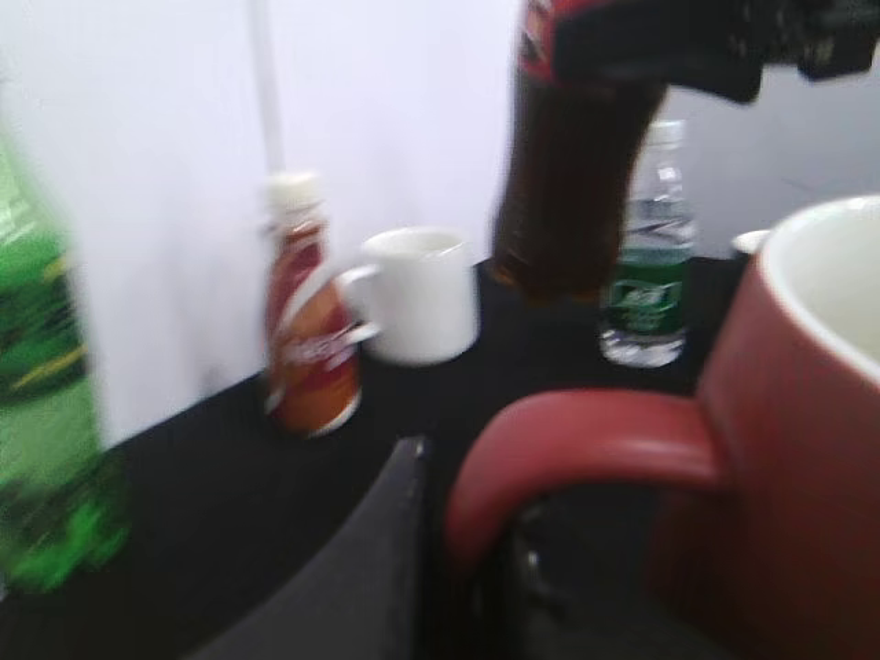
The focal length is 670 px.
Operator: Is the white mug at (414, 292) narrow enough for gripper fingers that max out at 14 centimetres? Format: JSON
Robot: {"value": true}
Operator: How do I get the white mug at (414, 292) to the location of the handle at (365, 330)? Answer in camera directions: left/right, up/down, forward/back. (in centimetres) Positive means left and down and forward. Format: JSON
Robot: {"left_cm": 3.8, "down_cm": 2.9, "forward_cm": 1.4}
